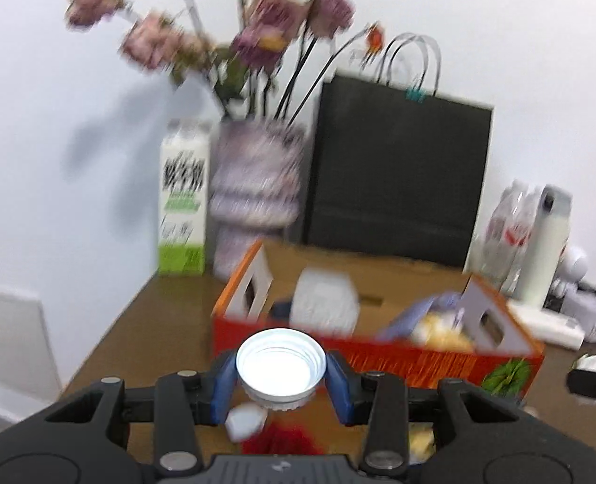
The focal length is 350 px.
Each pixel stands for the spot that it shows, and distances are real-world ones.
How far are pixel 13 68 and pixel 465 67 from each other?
35.98 inches

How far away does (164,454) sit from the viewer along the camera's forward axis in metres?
0.056

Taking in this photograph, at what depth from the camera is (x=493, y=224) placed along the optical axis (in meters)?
0.616

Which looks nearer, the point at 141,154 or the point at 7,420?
the point at 141,154

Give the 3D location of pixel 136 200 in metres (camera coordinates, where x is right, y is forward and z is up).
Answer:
(-0.296, 0.599, 0.081)

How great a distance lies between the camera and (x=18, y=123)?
21.21 inches

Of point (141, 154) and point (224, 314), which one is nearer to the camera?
point (224, 314)

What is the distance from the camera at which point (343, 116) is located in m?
0.471

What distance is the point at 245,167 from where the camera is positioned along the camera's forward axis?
0.464m

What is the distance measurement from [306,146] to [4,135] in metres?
0.652

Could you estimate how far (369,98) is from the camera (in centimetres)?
47.0

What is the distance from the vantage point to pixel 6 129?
0.539 m

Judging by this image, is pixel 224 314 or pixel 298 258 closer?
pixel 224 314

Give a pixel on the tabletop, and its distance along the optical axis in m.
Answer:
[154, 333], 0.364 m

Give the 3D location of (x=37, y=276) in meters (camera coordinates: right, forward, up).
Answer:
(-0.587, 0.634, -0.065)

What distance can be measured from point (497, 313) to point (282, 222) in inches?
12.56

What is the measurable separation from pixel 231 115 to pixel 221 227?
16.6 centimetres

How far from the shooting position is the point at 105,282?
0.644 m
